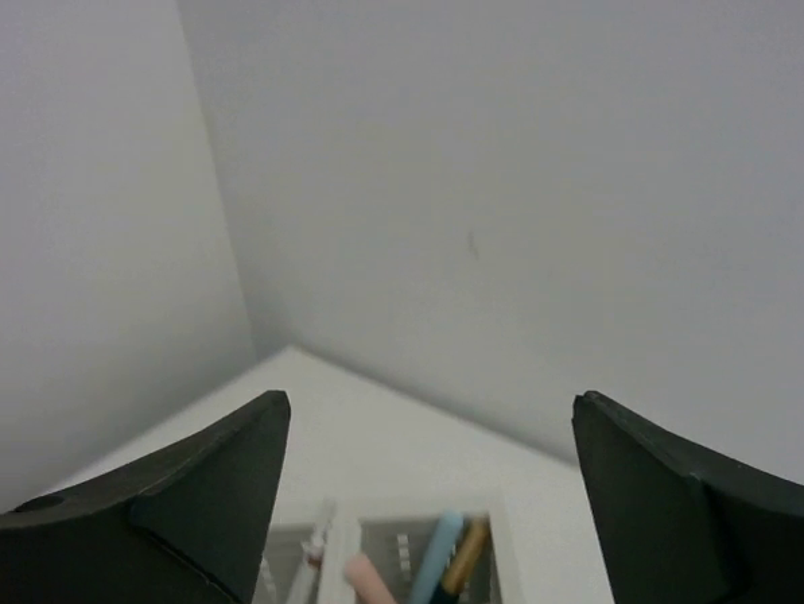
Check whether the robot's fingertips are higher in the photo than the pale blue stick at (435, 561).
Yes.
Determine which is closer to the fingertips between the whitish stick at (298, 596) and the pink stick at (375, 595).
The pink stick.
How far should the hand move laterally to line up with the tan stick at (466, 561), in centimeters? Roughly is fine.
Right by 2 cm.
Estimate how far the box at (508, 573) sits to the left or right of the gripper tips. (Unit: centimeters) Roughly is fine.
Right by 4 cm.
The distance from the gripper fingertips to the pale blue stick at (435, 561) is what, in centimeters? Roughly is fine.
19 cm.
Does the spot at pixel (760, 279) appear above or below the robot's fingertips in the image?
Above.
